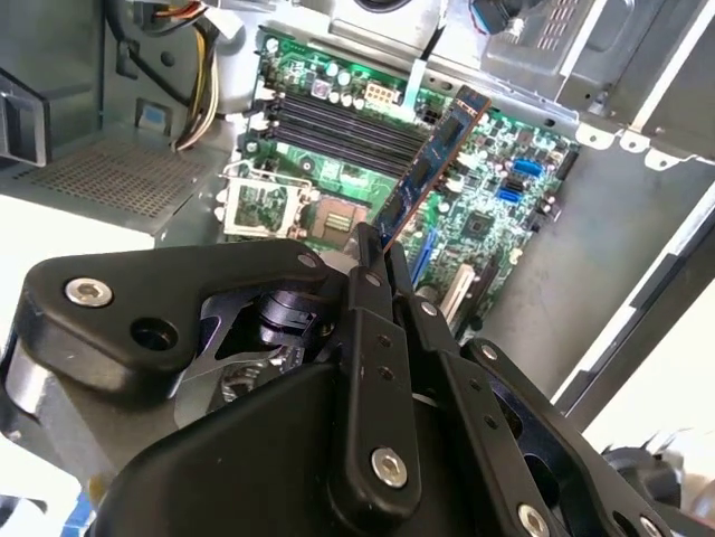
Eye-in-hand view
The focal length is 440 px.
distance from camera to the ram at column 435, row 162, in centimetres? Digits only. 15.0
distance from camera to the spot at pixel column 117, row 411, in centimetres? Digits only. 6.6
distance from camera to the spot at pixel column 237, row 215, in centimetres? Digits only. 35.5
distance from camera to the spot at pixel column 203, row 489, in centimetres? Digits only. 5.5
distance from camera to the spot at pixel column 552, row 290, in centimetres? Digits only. 32.9
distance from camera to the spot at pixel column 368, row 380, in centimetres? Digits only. 7.8
